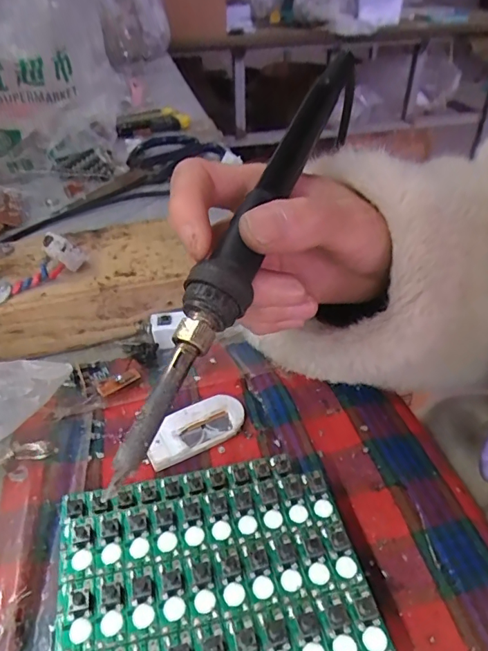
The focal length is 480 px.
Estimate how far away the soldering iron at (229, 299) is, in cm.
17.9
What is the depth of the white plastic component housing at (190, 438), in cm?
23.5
